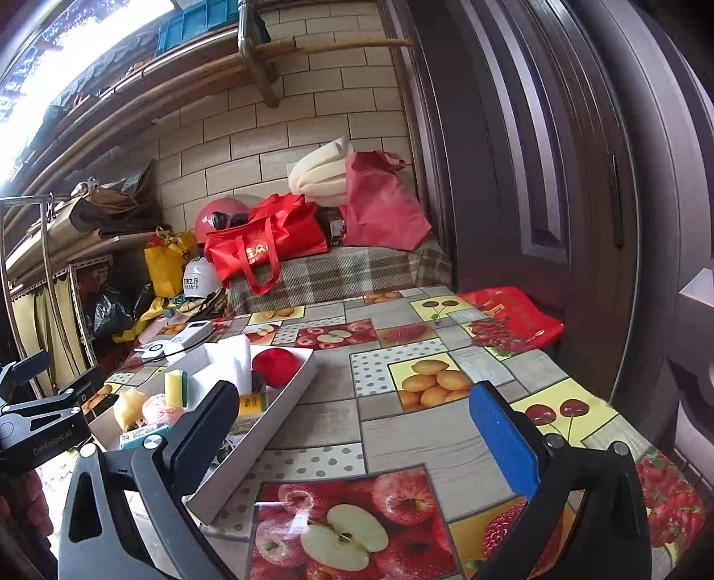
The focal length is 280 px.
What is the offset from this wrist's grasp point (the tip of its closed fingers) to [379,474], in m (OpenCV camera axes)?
(0.022, 0.125, 0.095)

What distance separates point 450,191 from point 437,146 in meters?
0.17

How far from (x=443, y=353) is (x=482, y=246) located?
556 mm

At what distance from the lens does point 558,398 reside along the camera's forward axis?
254mm

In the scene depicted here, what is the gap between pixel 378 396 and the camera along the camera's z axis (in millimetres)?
351

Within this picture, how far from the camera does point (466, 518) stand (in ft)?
0.51

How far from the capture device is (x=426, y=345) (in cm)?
45.4

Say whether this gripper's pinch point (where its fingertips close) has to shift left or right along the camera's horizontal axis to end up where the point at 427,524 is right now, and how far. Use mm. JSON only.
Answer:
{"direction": "right", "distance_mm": 56}

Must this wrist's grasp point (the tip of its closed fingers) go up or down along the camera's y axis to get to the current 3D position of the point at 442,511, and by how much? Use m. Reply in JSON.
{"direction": "down", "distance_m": 0.133}

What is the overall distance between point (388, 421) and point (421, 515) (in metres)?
0.13

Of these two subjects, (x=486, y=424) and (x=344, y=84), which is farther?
(x=344, y=84)

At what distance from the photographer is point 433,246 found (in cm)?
81.1

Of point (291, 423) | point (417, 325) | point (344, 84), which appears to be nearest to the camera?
point (291, 423)

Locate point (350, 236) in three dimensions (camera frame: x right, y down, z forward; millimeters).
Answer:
(-15, -218, 884)

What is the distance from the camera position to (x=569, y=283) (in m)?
0.53

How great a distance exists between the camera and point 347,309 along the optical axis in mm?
692

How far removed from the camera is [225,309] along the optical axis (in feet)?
3.04

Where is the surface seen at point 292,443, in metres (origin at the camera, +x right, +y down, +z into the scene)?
(-0.070, 0.158, 0.278)

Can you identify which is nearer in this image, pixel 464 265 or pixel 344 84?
pixel 464 265

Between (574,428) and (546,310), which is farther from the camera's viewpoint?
(546,310)

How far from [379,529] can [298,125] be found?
1310mm

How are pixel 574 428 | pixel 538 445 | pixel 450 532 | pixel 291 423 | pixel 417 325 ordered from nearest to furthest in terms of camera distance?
pixel 538 445
pixel 450 532
pixel 574 428
pixel 291 423
pixel 417 325

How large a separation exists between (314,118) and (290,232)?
2.085ft

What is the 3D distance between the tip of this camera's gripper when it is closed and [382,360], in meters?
0.32

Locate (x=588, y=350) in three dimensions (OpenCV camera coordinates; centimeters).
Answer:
(54.0, 11.0, 46.0)

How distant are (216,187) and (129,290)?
0.61 metres

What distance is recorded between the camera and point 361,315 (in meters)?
0.64
